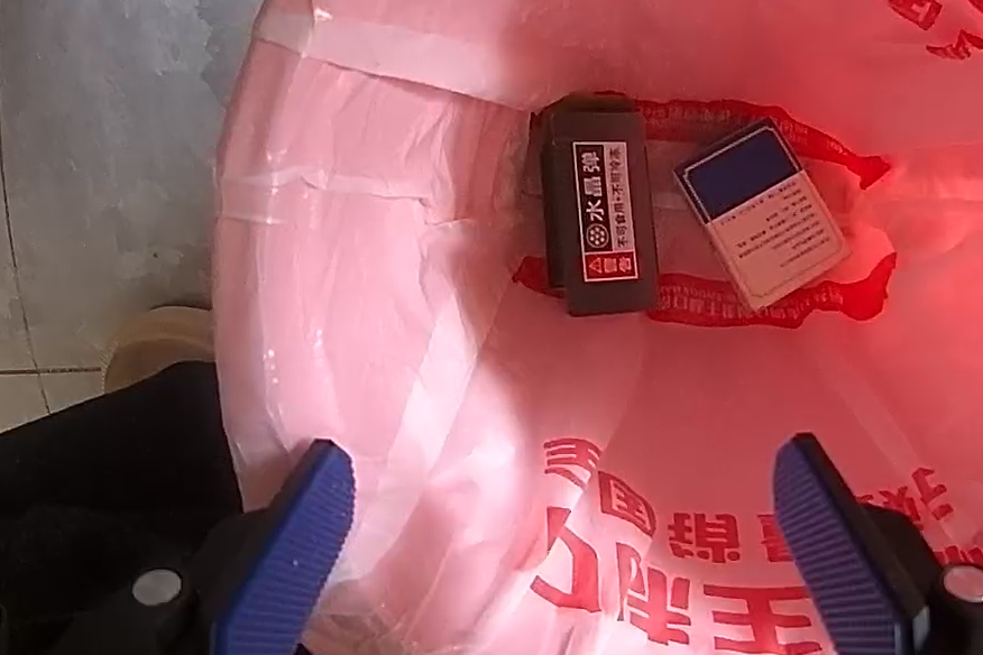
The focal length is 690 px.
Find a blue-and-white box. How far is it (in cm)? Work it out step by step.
Location: (763, 215)
Opposite edges: (721, 138), (802, 285)
Apparent span = √((802 - 721)² + (285 - 138)²) = 168 px
Actual span ≈ 8.6 cm
Depth = focal length · actual span / apparent span = 690 · 8.6 / 168 = 35.3 cm
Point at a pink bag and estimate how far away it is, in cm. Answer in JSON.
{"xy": [402, 25], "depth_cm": 12.4}
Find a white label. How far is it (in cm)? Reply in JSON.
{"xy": [600, 206], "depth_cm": 33.2}
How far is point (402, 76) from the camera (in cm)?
13.6
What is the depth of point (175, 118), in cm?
36.5
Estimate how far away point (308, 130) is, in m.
0.109
